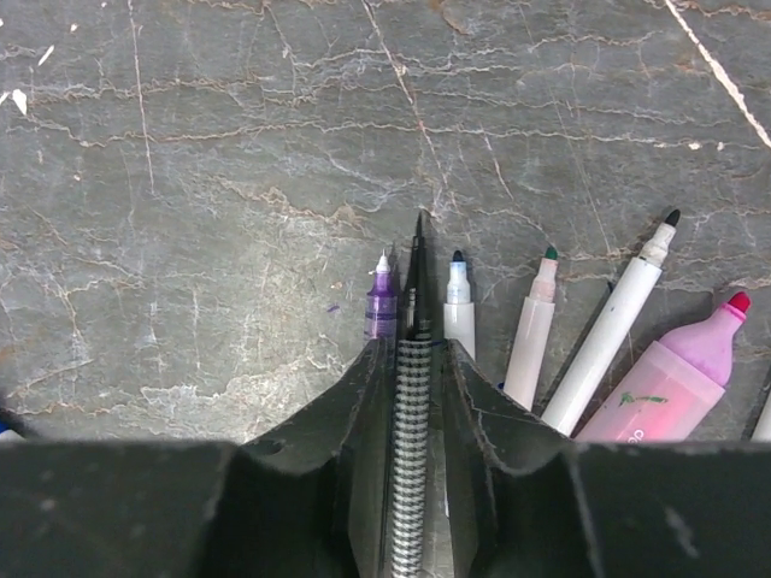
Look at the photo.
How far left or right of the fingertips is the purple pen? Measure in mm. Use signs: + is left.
+10
